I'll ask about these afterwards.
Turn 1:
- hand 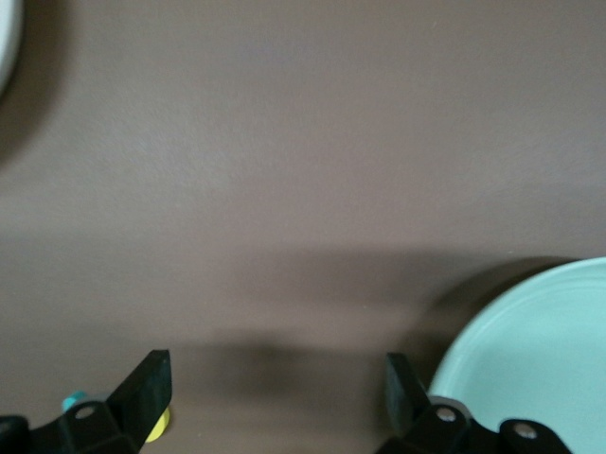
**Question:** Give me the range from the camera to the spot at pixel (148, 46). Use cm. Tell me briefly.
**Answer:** Roughly 20.2 cm from the viewpoint.

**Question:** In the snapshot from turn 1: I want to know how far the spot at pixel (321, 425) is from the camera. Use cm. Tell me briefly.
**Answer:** Estimated at 21.1 cm.

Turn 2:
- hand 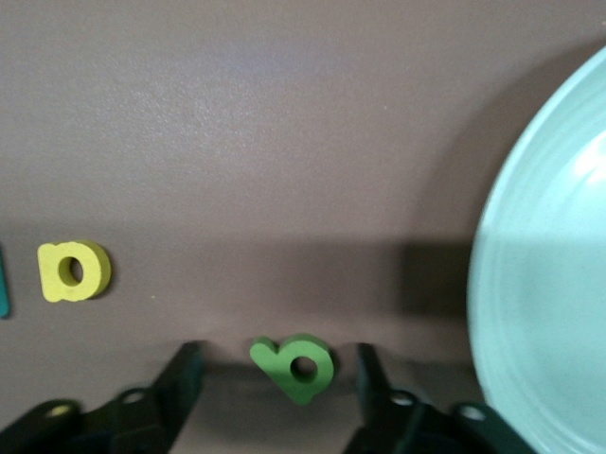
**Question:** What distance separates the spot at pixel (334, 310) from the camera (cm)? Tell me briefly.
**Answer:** 15.1 cm or so.

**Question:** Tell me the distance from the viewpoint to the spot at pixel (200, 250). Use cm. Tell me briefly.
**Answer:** It's 15.0 cm away.

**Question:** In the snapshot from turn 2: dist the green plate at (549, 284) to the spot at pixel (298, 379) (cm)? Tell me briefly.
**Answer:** Straight line: 10.6 cm.

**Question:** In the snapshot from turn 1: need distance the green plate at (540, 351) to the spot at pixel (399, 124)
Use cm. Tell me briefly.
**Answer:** Estimated: 14.8 cm.

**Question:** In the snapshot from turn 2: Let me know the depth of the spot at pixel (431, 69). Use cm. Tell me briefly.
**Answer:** 14.2 cm or so.

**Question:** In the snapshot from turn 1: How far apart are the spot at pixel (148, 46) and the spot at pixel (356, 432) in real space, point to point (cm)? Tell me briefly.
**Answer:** I'd say 24.9 cm.

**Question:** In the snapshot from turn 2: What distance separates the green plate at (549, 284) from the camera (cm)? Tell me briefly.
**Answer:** The camera is 14.1 cm from the green plate at (549, 284).

